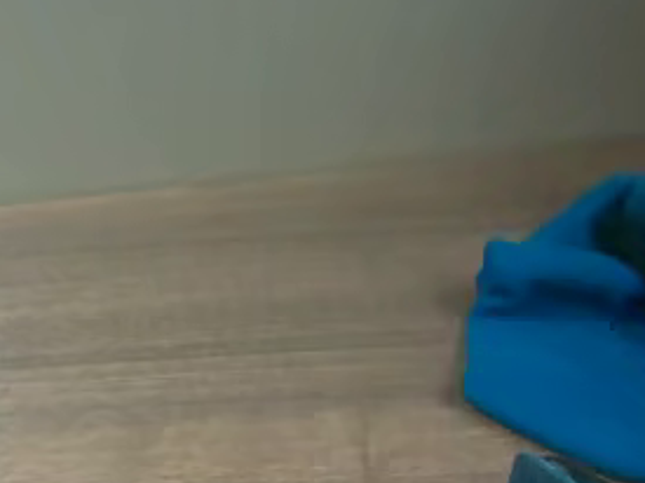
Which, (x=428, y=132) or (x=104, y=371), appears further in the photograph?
(x=428, y=132)

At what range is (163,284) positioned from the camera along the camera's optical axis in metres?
0.479

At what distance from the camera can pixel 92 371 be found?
403 mm

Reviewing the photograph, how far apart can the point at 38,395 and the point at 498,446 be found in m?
0.226

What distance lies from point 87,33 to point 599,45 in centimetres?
38.4

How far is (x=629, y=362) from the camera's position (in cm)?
40.1

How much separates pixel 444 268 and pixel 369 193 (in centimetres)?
11.5

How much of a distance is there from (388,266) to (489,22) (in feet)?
0.724

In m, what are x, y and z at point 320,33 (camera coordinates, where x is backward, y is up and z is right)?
(-0.576, 0.155, -0.004)

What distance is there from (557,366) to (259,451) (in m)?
0.150

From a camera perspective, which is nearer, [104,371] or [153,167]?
[104,371]

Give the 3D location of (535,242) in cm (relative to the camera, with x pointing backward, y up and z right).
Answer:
(-48.2, 0.0, 12.0)

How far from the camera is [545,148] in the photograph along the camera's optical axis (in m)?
0.638

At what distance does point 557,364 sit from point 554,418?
41 mm

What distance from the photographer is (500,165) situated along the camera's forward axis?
0.616 meters

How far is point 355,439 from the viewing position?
362mm

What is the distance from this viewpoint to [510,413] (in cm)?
36.8

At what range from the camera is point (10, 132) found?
0.571 m

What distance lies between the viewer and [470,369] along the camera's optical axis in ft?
1.293

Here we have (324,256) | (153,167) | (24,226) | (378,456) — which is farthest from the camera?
(153,167)

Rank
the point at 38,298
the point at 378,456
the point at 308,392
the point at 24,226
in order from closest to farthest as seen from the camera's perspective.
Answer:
the point at 378,456 < the point at 308,392 < the point at 38,298 < the point at 24,226

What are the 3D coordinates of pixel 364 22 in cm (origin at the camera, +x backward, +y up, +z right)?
(-57.7, 16.3, 2.9)
